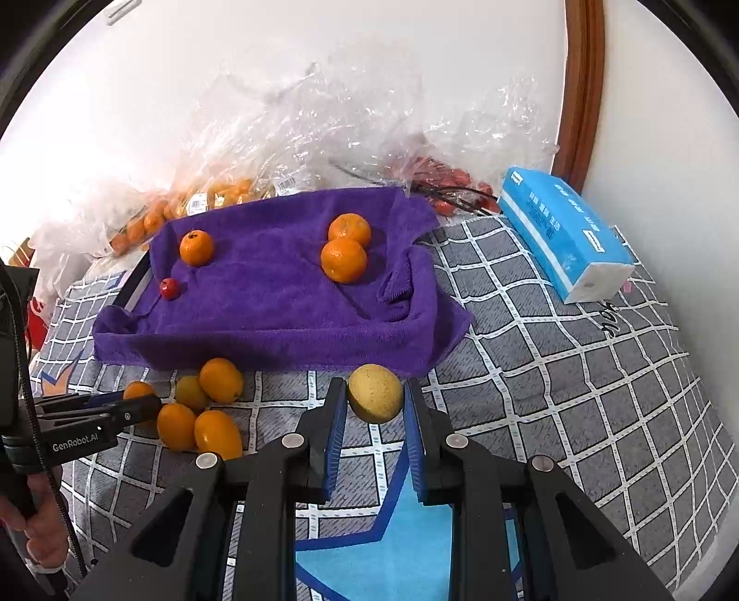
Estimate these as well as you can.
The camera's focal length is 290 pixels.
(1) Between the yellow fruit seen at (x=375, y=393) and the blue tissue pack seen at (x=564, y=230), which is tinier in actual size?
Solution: the yellow fruit
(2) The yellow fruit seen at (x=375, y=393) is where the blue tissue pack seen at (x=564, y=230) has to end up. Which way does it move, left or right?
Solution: left
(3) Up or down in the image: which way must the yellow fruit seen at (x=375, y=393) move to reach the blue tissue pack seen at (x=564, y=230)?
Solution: up
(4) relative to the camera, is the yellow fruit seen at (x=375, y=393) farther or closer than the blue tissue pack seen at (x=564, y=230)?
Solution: closer
